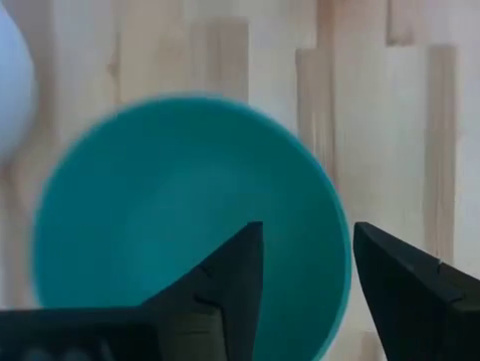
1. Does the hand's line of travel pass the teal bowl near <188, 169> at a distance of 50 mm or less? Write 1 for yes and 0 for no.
0
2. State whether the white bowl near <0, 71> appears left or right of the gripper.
Left.
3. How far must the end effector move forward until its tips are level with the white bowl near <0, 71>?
Approximately 79 mm.
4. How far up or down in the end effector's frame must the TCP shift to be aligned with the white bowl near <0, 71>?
Up 49 mm.
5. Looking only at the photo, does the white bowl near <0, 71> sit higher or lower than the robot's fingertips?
Higher.
